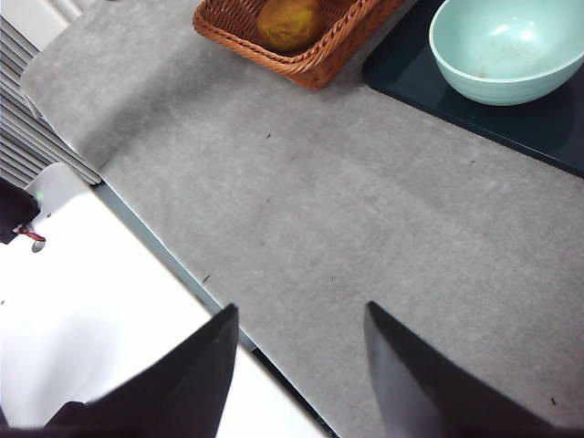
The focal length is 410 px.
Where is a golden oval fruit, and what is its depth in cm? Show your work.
Location: (290, 22)
Edges: (258, 26), (323, 26)
Apparent span = 323 - 258 = 65 px
True span ≈ 6.9 cm
Depth = focal length · true span / apparent span = 410 · 6.9 / 65 = 43.5 cm
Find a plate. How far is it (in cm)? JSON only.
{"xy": [547, 123], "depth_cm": 32.7}
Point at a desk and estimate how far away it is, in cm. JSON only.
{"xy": [319, 210], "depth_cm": 36.5}
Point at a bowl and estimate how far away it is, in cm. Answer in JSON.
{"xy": [506, 46], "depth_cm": 36.7}
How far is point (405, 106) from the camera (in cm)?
38.4
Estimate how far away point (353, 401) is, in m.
0.289
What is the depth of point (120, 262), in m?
0.416
